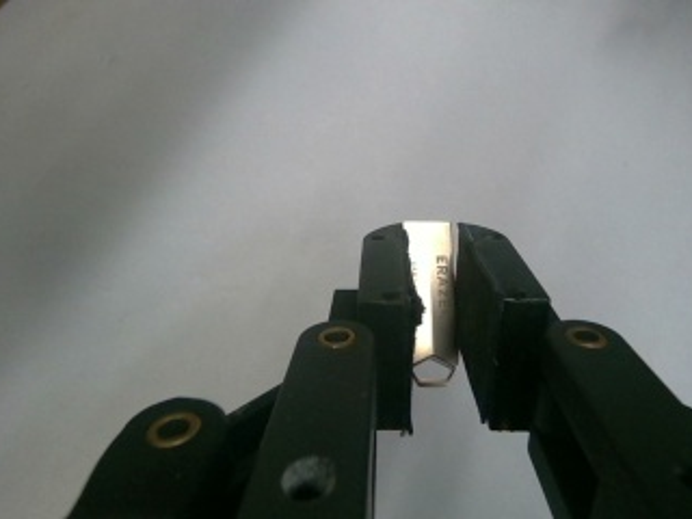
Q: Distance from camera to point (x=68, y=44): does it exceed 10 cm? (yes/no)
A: yes
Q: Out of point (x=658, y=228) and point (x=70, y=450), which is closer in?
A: That would be point (x=70, y=450).
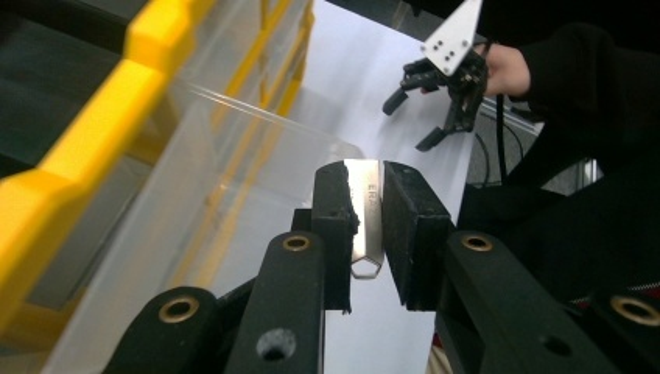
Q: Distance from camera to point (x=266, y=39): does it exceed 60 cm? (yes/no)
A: no
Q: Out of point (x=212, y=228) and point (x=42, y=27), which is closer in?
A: That would be point (x=42, y=27).
